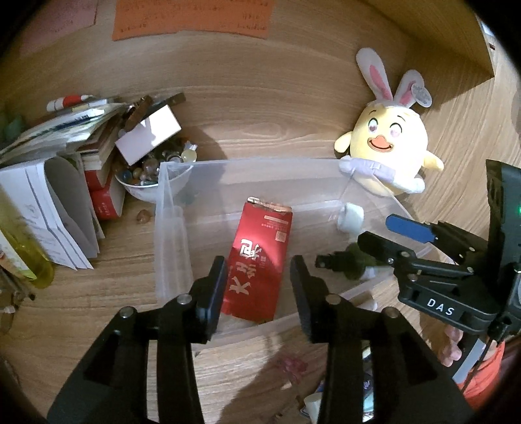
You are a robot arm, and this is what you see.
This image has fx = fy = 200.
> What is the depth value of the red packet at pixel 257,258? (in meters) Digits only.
0.193
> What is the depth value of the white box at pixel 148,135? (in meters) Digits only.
0.178
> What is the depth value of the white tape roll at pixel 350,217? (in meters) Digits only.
0.245
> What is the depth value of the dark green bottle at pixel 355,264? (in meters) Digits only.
0.185
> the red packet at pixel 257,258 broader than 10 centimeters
no
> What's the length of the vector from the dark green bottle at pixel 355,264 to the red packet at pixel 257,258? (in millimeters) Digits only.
102
